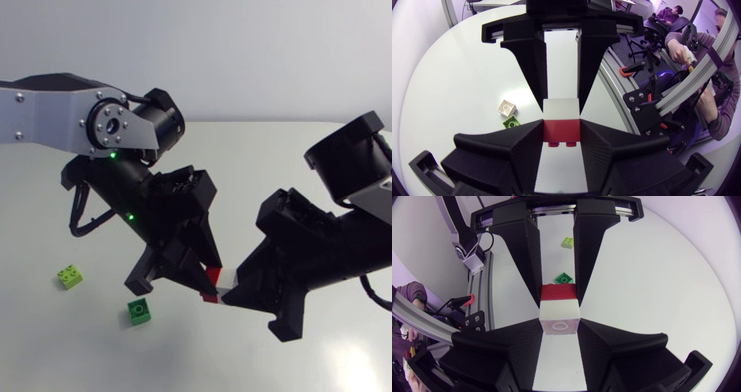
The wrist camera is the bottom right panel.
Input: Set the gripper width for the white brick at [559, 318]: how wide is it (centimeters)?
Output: Probably around 3.4 cm.
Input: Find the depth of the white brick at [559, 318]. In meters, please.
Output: About 0.099 m from the camera.
